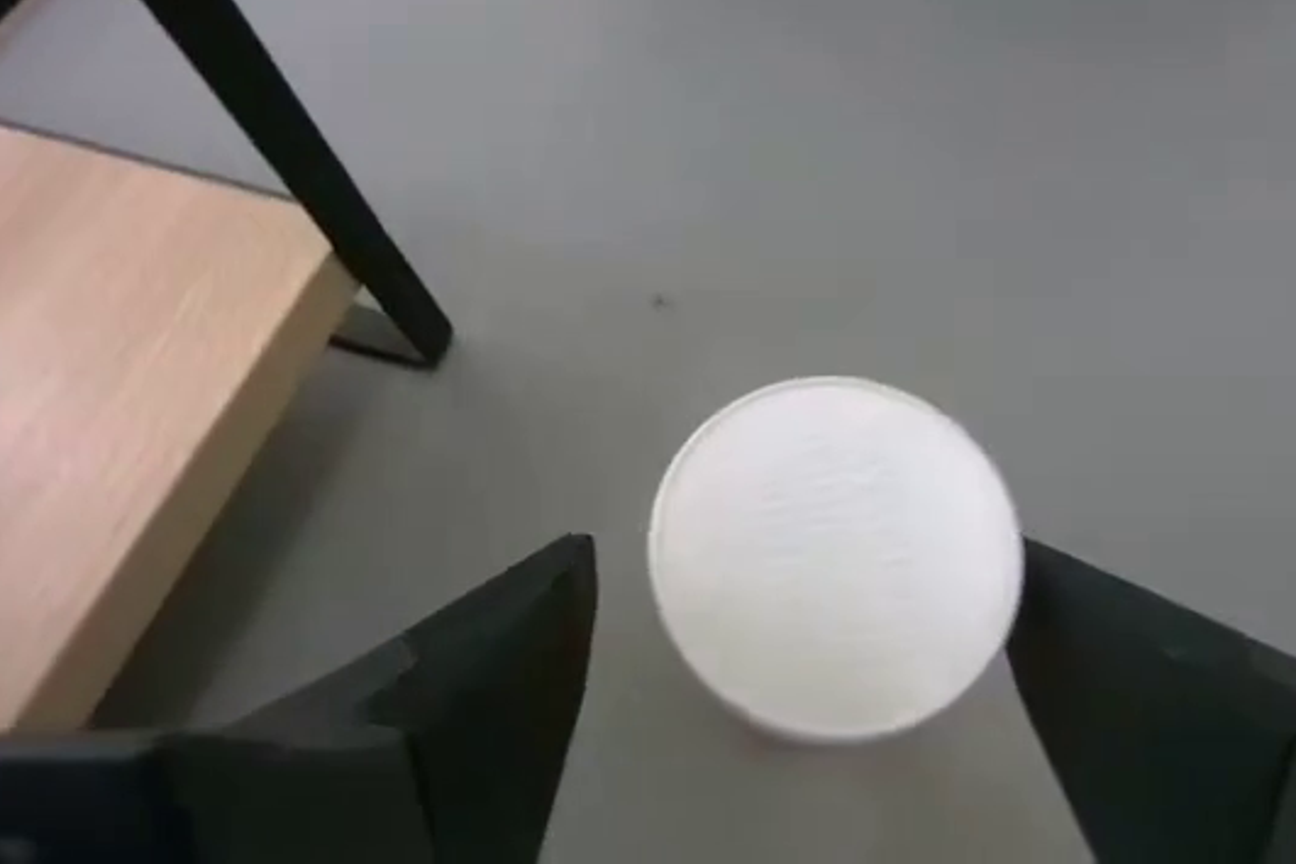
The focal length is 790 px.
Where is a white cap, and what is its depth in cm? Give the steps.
Location: (835, 547)
Edges: (704, 427), (966, 689)
Apparent size = √((966 − 704)² + (689 − 427)²) = 371 px
Actual size ≈ 4.3 cm
Depth = focal length × actual size / apparent size = 790 × 4.3 / 371 = 9.2 cm
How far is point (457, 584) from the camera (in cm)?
16.2
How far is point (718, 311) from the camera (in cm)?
18.7
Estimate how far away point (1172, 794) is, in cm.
6.6
